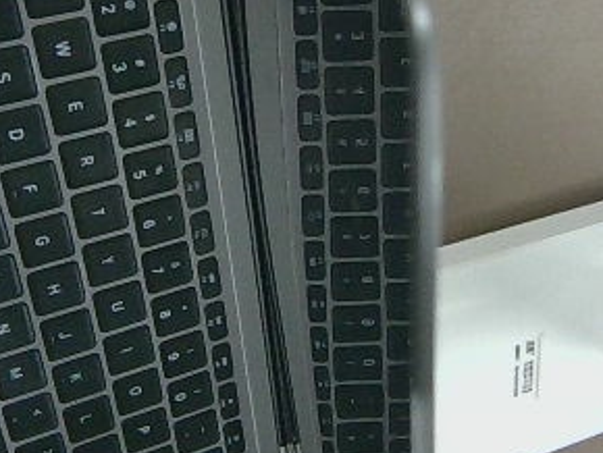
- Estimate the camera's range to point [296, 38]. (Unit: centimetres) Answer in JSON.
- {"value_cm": 30.7}
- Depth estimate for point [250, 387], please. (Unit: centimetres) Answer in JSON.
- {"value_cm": 38.7}
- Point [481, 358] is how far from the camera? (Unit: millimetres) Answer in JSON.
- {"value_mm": 406}
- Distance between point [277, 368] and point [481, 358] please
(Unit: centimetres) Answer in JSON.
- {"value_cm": 8.6}
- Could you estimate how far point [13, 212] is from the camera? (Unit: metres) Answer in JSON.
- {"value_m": 0.315}
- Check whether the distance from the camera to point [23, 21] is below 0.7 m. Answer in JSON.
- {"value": true}
